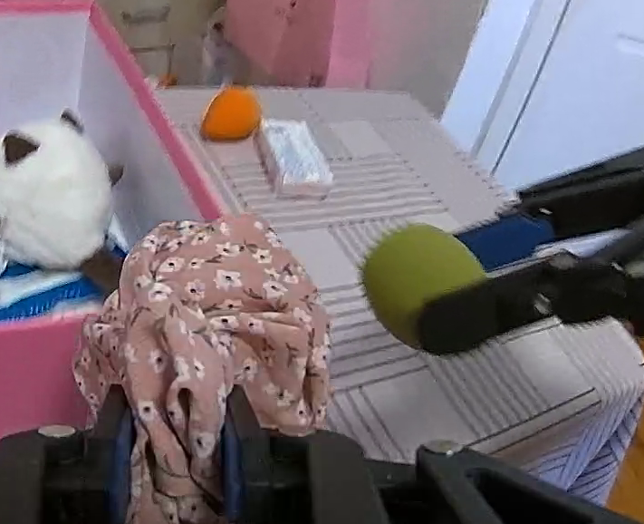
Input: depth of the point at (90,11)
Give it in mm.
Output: 426 mm
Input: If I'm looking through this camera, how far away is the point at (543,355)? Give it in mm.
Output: 473 mm
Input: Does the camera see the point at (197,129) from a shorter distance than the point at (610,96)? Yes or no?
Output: Yes
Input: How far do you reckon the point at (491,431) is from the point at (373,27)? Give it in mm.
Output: 743 mm
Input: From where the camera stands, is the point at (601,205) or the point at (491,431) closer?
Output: The point at (601,205)
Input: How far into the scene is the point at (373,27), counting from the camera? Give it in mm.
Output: 990 mm
